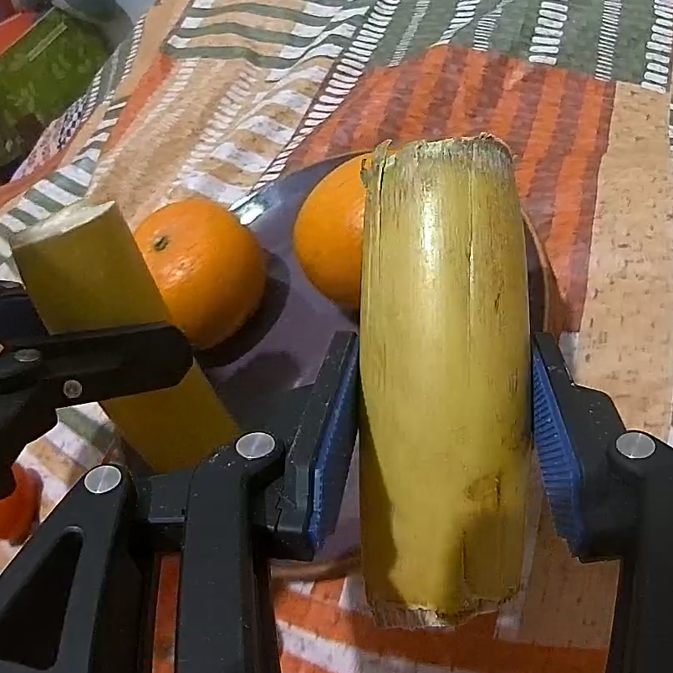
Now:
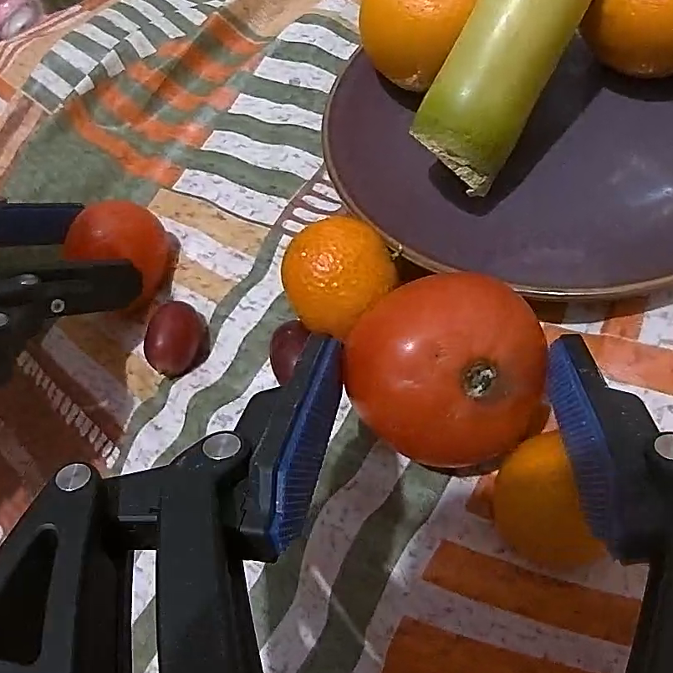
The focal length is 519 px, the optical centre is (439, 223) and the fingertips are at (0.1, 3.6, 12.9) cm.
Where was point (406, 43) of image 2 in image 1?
[171, 310]
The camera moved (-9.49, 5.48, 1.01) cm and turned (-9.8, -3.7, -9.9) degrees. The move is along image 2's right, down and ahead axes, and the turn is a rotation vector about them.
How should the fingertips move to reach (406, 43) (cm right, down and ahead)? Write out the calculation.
In image 1: (171, 310)
Lens distortion: too large to triangulate
Depth by eye ≈ 18.6 cm
Right of the camera ≈ -1.2 cm
Down from the camera ≈ -6.7 cm
From the fingertips = (right, down, depth) - fingertips = (-1.2, -6.7, 18.6) - (0.1, 3.6, 12.9) = (-1.3, -10.3, 5.7) cm
Is that point where the fingertips would close? no
